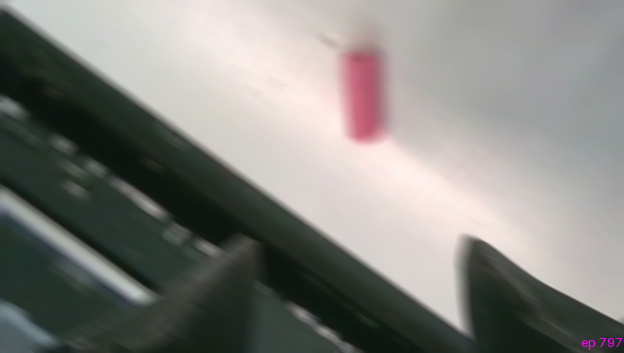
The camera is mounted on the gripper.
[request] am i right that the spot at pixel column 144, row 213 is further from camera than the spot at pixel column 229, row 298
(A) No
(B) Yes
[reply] (B)
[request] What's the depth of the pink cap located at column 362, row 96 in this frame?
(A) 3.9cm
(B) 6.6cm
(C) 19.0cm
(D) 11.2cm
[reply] (C)
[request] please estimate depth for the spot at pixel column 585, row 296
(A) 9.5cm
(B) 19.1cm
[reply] (B)
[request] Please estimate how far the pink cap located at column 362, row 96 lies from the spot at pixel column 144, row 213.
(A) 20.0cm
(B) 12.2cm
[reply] (B)
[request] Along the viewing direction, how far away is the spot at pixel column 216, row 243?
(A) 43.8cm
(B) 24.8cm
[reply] (B)
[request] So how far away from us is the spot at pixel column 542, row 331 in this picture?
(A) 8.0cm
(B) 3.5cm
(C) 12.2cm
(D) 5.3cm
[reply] (A)
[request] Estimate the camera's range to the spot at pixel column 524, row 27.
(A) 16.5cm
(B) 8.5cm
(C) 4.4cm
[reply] (A)
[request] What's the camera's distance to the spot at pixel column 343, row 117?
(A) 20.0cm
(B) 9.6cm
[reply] (A)
